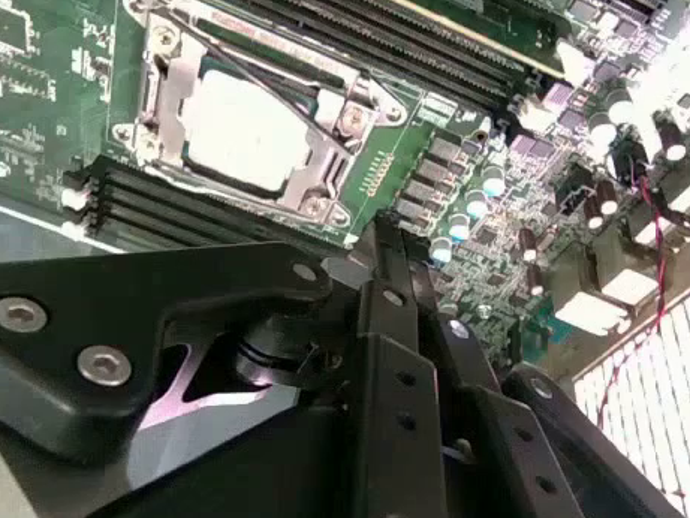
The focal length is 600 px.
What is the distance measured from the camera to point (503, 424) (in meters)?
0.09

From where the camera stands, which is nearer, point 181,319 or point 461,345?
point 181,319

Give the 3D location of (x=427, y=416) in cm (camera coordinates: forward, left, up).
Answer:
(8.4, -1.2, -2.3)

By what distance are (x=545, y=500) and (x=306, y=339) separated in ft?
0.16

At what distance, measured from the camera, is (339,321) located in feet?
0.37

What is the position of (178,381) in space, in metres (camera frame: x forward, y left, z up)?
(0.095, 0.027, -0.020)

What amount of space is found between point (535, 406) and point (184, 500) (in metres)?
0.07

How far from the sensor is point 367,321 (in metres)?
0.11

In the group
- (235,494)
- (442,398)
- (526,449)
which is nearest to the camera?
(235,494)

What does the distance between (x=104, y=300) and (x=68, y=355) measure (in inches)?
0.50

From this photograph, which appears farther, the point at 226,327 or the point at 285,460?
the point at 226,327

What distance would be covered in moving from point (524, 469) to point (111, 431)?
0.06 m

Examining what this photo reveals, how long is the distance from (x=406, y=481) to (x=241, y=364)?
0.153ft

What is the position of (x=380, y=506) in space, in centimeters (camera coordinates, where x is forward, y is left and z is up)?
(6.4, -0.4, -2.7)

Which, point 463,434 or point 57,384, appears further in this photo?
point 463,434

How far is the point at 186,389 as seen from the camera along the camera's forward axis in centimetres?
9.8

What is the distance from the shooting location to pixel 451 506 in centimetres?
8.0

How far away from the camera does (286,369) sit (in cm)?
10.9

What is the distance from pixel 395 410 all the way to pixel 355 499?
0.02 metres

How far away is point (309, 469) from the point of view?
0.245 feet

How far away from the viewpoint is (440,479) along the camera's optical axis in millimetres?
73

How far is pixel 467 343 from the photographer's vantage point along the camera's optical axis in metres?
0.12

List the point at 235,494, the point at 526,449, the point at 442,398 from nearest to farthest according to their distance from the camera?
1. the point at 235,494
2. the point at 526,449
3. the point at 442,398
